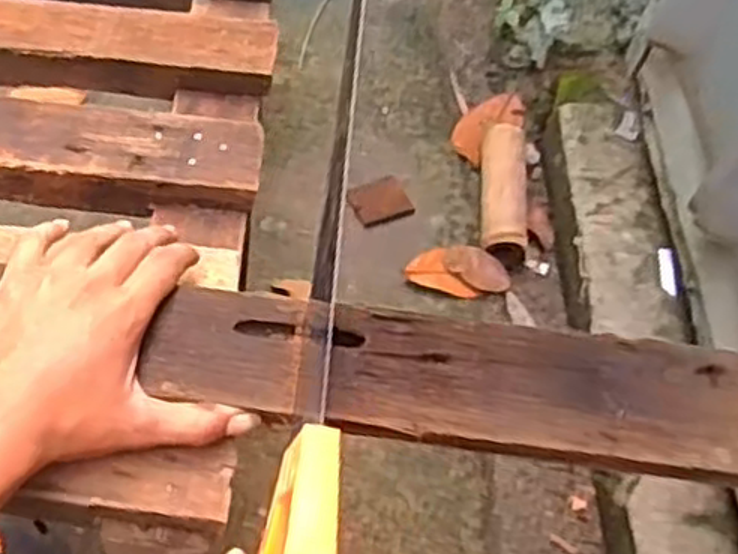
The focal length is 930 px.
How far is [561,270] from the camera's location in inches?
44.50

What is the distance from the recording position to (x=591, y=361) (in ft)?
1.63

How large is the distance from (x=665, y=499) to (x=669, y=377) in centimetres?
47.4

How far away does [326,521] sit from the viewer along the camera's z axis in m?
0.36

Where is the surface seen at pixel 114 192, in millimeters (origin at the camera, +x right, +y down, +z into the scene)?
(-169, -56, 592)

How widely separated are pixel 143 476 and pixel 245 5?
0.39 m

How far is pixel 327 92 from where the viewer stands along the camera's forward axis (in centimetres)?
124.3

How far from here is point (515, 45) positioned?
1319mm

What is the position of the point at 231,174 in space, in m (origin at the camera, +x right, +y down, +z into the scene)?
(-0.089, -0.064, 0.581)

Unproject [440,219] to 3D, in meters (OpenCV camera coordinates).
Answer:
(0.071, -0.068, 1.149)

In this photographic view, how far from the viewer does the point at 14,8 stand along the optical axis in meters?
0.63

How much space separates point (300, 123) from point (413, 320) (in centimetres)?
74.9

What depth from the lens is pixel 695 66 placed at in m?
1.07

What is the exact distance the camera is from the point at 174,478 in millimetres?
457

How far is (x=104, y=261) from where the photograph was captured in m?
0.45

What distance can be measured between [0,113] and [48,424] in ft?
0.84
